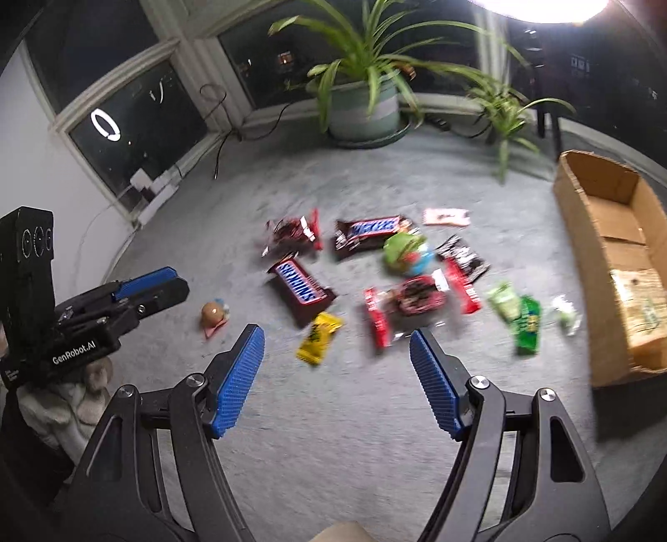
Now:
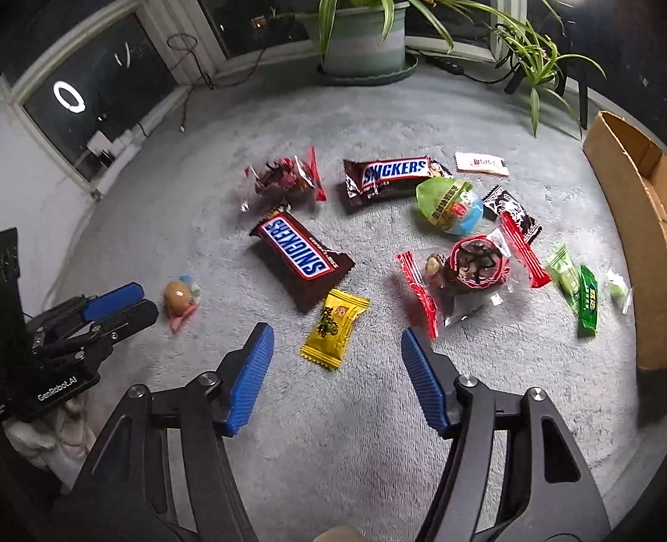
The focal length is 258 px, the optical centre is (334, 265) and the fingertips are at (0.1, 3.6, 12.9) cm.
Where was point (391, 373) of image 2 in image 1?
[356, 370]
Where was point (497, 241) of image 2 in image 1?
[435, 279]
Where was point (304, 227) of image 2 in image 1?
[305, 269]
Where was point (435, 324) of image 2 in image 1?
[386, 338]
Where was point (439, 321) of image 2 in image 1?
[389, 336]
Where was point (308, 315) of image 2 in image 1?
[303, 329]
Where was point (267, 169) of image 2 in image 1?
[281, 226]
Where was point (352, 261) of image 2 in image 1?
[336, 293]
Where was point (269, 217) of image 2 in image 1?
[282, 260]
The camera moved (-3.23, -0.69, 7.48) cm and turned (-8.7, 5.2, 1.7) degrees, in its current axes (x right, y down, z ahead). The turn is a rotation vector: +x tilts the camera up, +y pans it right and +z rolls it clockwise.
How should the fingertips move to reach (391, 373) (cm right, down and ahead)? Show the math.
In image 1: (356, 370)
Lens distortion: small
With the camera's turn undone = (356, 370) rotated by (8.7, -5.2, -1.7) degrees = (334, 326)
Parallax in x = 334 − 391 = -57 px
Pixels from centre = 334 − 334 = 0 px
Depth = (focal length × move right − pixels from centre × move ahead) / parallax = (258 × (-3.23) − 0 × 7.48) / (-57) = (-833.34 − 0) / (-57) = -833.34 / (-57) = 14.6 cm
Right of the camera ≈ 3.5 cm
Down from the camera ≈ 6.7 cm
Offset = (right, down, depth) − fingertips = (3.5, 6.7, 14.6) − (0.1, 3.6, 12.9) = (3.4, 3.1, 1.7) cm
Between the fingers? no
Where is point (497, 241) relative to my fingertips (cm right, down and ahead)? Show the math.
In image 1: (435, 279)
Lens distortion: too large to triangulate
Depth by eye ≈ 13.2 cm
Right of the camera ≈ 9.7 cm
Down from the camera ≈ -1.4 cm
Offset = (right, down, depth) − fingertips = (9.7, -1.4, 13.2) − (0.1, 3.6, 12.9) = (9.6, -5.0, 0.3) cm
Between the fingers? no
